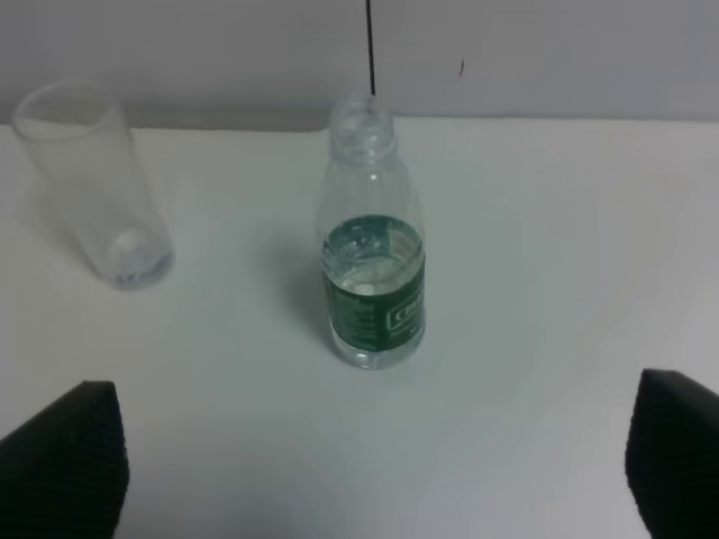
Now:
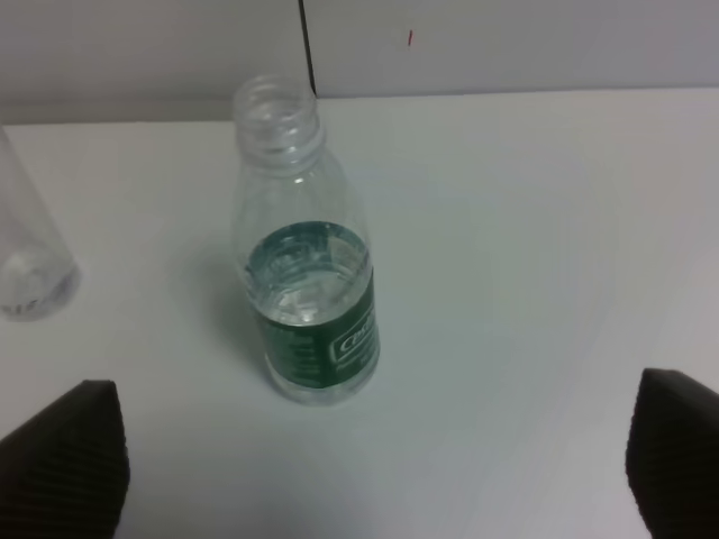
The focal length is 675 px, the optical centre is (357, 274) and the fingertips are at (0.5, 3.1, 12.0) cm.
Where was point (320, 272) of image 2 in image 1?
[378, 258]
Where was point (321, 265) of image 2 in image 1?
[380, 252]
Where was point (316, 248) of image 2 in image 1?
[377, 238]
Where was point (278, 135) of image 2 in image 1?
[362, 141]
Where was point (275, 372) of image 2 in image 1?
[337, 336]
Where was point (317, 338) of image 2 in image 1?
[377, 307]
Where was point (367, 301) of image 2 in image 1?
[419, 281]
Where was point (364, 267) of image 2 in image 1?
[417, 255]
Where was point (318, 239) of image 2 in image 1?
[380, 230]
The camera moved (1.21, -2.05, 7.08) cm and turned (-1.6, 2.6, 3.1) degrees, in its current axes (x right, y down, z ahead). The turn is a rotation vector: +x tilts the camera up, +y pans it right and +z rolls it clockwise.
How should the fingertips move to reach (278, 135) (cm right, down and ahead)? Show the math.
In image 1: (362, 141)
Lens distortion: small
Without the rotation = (362, 141) rotated by (1.6, -2.6, -3.1) degrees = (324, 122)
Parallax in x = 324 − 278 = 46 px
Pixels from centre = 324 − 357 = -33 px
Depth = (focal length × move right − pixels from centre × move ahead) / parallax = (675 × 1.21 − (-33) × 7.08) / 46 = (816.75 − (-233.64)) / 46 = 1050.39 / 46 = 22.8 cm
Right of the camera = (x − centre x) × depth / focal length = (278 − 357) × 22.8 / 675 = -2.7 cm
Down from the camera = (y − centre y) × depth / focal length = (135 − 274) × 22.8 / 675 = -4.7 cm
From the fingertips = (right, down, depth) − fingertips = (-2.7, -4.7, 22.8) − (0.5, 3.1, 12.0) = (-3.2, -7.8, 10.8) cm
Between the fingers? no
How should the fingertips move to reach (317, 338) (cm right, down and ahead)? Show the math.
In image 1: (377, 307)
Lens distortion: small
Without the rotation = (377, 307) rotated by (1.6, -2.6, -3.1) degrees = (348, 288)
Parallax in y = 288 − 338 = -50 px
Pixels from centre = 288 − 274 = 14 px
Depth = (focal length × move down − pixels from centre × move ahead) / parallax = (675 × (-2.05) − 14 × 7.08) / (-50) = (-1383.75 − 99.12) / (-50) = -1482.87 / (-50) = 29.7 cm
Right of the camera = (x − centre x) × depth / focal length = (317 − 357) × 29.7 / 675 = -1.8 cm
Down from the camera = (y − centre y) × depth / focal length = (338 − 274) × 29.7 / 675 = 2.8 cm
From the fingertips = (right, down, depth) − fingertips = (-1.8, 2.8, 29.7) − (0.5, 3.1, 12.0) = (-2.3, -0.3, 17.7) cm
Between the fingers? no
